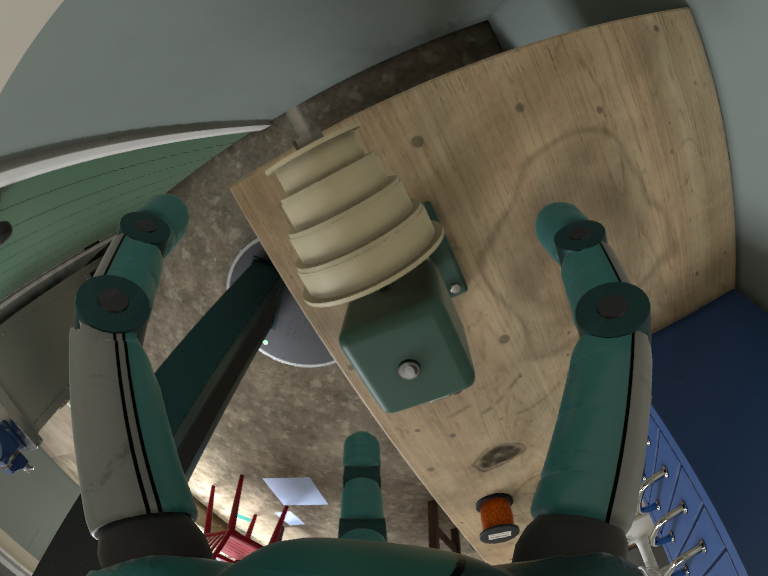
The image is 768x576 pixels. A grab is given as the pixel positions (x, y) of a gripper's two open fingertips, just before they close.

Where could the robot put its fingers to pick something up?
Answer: [[475, 526], [519, 517]]

